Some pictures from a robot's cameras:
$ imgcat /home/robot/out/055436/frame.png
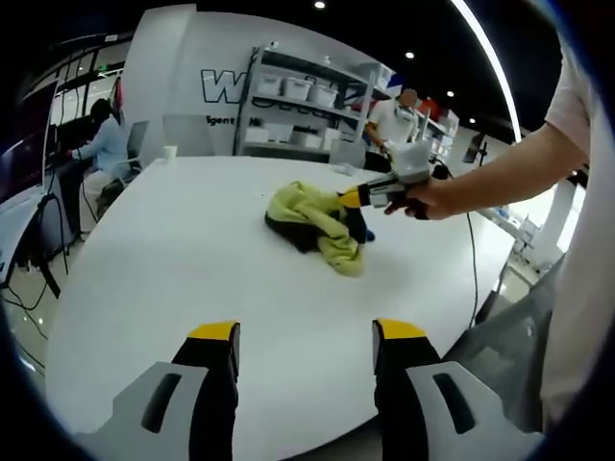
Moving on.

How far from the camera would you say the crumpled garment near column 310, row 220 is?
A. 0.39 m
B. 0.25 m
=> A
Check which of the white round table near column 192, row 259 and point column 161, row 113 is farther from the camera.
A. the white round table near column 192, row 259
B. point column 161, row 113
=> B
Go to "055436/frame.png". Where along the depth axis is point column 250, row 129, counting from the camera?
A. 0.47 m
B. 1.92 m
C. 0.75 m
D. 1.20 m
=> B
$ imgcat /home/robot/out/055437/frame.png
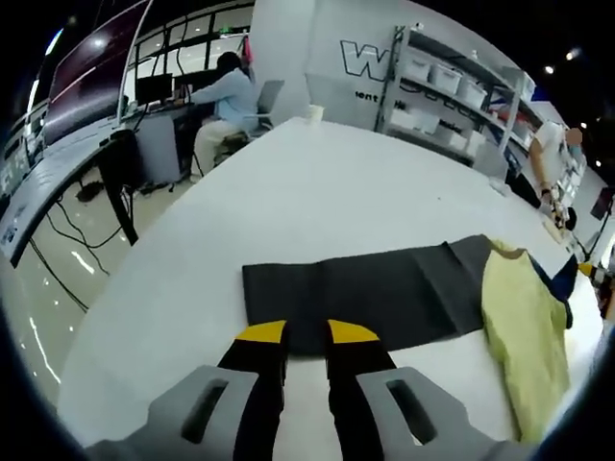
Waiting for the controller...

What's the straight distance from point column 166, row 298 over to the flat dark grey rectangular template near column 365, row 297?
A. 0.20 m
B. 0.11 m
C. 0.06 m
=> A
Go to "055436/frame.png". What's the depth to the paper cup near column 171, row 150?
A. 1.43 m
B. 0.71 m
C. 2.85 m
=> B
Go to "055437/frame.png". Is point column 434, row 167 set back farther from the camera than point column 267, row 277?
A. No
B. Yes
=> B
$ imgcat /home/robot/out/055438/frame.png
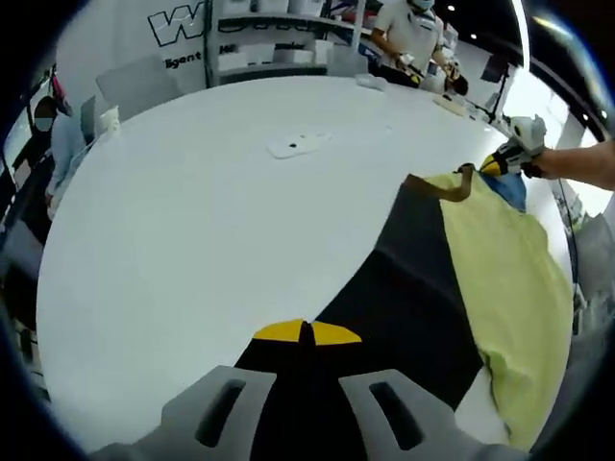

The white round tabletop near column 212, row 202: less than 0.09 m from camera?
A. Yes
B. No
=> B
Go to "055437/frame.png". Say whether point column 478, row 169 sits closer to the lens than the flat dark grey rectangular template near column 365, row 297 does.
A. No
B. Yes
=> A
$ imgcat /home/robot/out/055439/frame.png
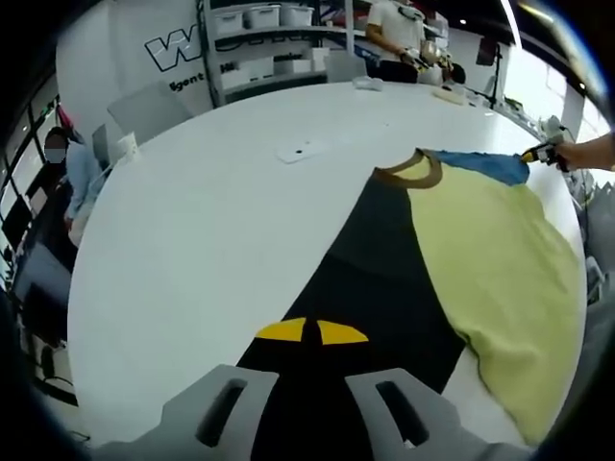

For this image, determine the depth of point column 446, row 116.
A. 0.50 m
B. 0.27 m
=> A
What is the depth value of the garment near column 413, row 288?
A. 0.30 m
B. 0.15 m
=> B
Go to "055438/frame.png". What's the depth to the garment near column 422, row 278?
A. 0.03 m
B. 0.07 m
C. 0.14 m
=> C
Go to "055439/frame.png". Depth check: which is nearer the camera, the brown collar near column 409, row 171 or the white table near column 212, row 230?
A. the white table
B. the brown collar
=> A
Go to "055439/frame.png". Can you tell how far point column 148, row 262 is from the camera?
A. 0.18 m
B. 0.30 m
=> A
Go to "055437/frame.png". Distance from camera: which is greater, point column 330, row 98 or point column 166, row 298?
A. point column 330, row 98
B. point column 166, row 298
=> A
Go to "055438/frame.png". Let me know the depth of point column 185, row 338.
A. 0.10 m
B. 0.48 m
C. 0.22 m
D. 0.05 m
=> A
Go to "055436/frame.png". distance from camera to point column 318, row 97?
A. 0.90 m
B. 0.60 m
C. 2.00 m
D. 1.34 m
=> C
